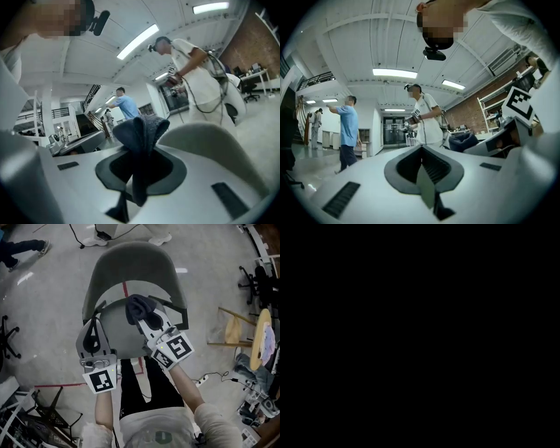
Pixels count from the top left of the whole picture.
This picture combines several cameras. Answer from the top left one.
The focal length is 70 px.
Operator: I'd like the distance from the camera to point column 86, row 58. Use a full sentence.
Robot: The camera is separated from point column 86, row 58 by 1416 mm.
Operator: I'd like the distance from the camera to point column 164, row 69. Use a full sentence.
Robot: The camera is separated from point column 164, row 69 by 3440 mm.
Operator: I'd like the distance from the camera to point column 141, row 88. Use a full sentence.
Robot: The camera is separated from point column 141, row 88 by 3653 mm.
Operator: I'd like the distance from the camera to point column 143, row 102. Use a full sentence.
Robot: The camera is separated from point column 143, row 102 by 3704 mm.
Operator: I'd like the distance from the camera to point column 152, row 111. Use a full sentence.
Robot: The camera is separated from point column 152, row 111 by 3396 mm.
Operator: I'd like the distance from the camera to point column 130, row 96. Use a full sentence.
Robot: The camera is separated from point column 130, row 96 by 4150 mm.
